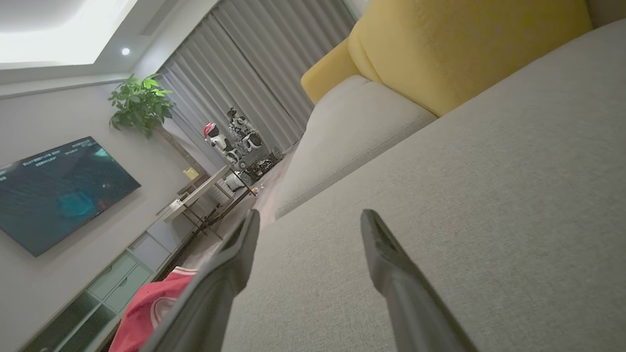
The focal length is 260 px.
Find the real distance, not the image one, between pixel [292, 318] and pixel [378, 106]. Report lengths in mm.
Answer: Approximately 812 millimetres.
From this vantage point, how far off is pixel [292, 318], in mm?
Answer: Approximately 286 millimetres.
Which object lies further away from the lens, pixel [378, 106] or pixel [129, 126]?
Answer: Pixel [129, 126].
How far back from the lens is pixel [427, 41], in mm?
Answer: Approximately 567 millimetres.
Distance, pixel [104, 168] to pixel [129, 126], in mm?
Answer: Approximately 864 millimetres.
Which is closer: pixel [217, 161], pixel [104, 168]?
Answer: Pixel [104, 168].
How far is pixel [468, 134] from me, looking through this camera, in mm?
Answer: Approximately 359 millimetres.
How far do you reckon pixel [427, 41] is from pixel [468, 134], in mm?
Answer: Approximately 309 millimetres.
